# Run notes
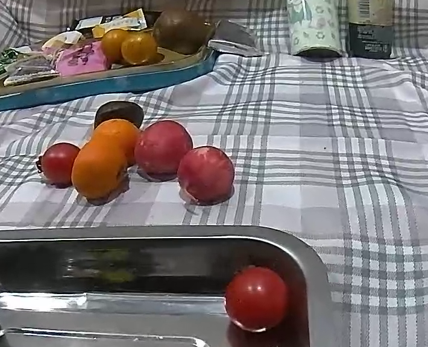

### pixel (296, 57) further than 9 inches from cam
yes

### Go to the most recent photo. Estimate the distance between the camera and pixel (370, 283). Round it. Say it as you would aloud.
nine inches

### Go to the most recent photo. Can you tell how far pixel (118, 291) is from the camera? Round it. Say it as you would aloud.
ten inches

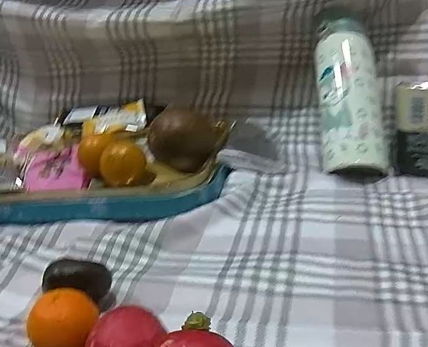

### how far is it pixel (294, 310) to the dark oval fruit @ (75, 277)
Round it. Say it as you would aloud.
five inches

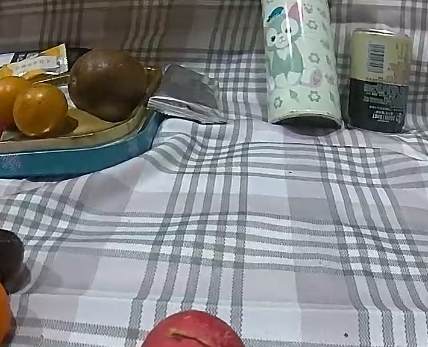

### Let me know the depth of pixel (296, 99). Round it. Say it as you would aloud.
fourteen inches

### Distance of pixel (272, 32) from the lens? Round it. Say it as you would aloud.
fifteen inches

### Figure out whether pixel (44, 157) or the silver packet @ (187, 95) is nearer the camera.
pixel (44, 157)

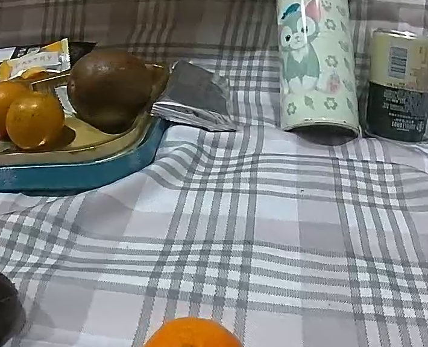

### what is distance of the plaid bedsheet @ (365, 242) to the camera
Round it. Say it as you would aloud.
ten inches

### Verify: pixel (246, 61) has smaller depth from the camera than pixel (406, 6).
no

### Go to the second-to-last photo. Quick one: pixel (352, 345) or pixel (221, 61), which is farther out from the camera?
pixel (221, 61)

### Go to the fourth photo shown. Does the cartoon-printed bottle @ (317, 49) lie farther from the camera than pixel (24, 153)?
yes

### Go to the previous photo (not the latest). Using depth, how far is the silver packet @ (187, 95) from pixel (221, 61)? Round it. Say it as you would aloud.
four inches

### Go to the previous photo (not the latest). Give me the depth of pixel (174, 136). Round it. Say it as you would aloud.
thirteen inches

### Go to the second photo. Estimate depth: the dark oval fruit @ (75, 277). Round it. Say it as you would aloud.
nine inches

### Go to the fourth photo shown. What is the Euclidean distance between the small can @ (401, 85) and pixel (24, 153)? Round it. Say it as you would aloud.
eleven inches

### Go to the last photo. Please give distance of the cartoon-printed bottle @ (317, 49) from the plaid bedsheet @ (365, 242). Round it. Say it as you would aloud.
seven inches

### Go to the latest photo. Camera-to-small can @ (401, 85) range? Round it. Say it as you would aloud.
fourteen inches

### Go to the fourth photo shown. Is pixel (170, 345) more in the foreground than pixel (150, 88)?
yes

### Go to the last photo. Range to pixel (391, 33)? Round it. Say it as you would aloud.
thirteen inches

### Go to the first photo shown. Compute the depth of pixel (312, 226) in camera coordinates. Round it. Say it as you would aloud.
eleven inches

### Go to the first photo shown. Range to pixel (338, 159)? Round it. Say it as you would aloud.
thirteen inches

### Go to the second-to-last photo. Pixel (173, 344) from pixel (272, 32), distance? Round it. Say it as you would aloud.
thirteen inches

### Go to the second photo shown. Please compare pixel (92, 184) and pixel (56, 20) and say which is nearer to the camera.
pixel (92, 184)

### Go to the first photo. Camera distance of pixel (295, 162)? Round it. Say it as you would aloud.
thirteen inches

